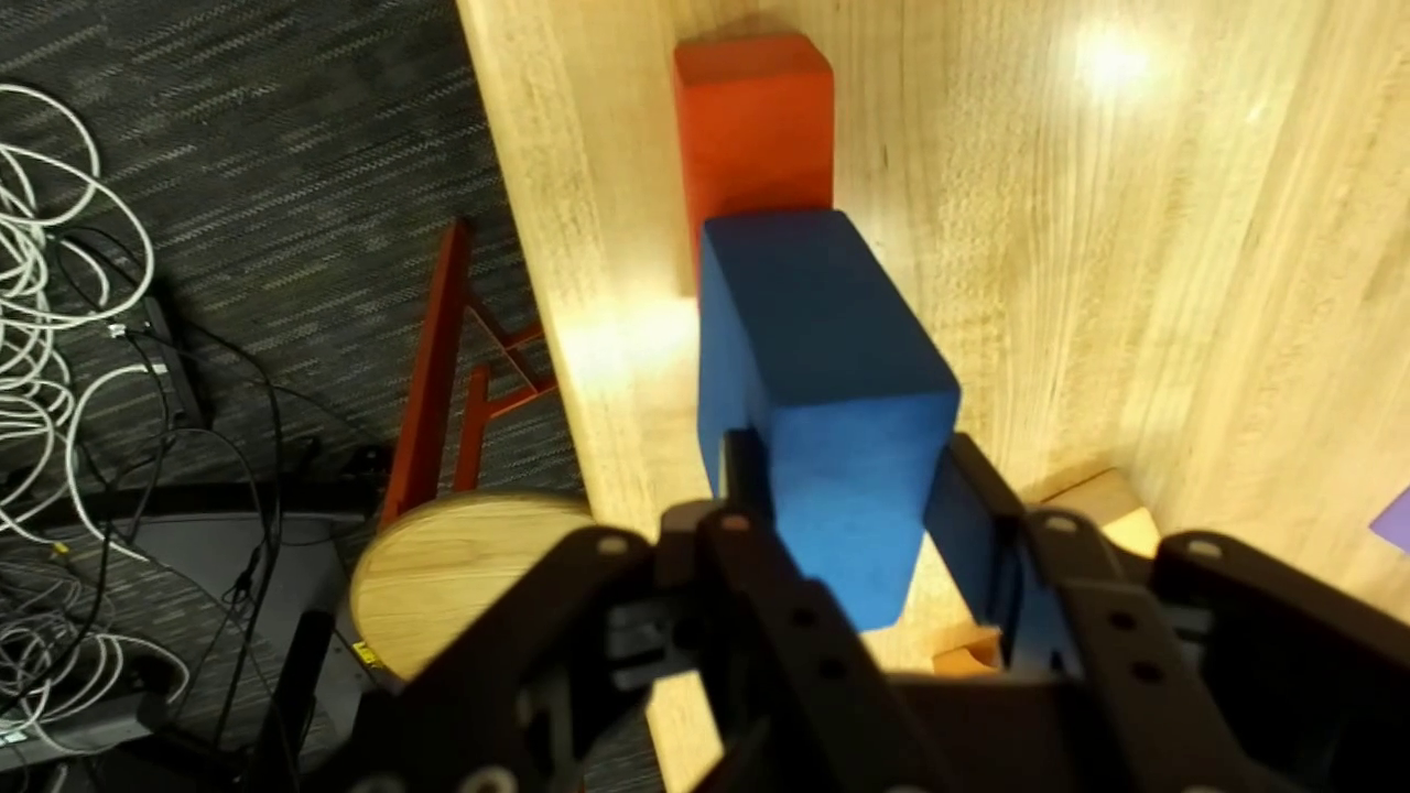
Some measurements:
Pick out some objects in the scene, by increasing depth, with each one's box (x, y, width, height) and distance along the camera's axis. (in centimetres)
orange block: [674, 34, 160, 249]; 19.5 cm
yellow block: [1044, 469, 117, 89]; 32.3 cm
round wooden stool: [349, 491, 245, 189]; 78.5 cm

